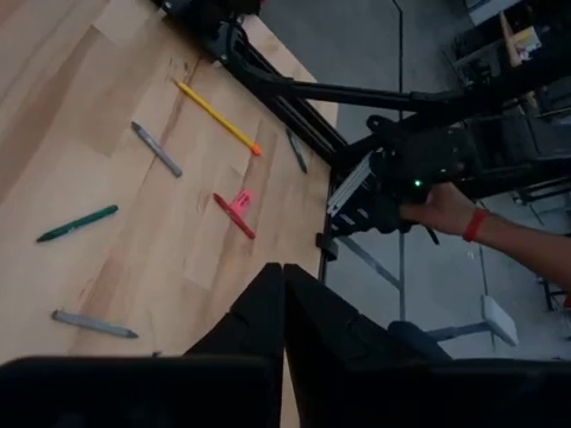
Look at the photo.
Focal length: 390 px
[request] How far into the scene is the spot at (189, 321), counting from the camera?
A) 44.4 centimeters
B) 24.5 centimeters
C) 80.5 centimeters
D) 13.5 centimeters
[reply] A) 44.4 centimeters
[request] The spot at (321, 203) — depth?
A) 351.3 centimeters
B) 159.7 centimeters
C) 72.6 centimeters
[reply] C) 72.6 centimeters
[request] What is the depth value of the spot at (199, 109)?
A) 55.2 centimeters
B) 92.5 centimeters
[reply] A) 55.2 centimeters
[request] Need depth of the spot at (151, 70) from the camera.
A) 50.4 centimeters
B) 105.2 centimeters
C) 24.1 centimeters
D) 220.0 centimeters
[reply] A) 50.4 centimeters
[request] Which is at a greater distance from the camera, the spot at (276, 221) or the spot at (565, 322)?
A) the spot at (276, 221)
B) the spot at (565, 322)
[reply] B) the spot at (565, 322)
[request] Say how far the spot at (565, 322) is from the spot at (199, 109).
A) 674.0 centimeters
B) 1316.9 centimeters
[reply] A) 674.0 centimeters
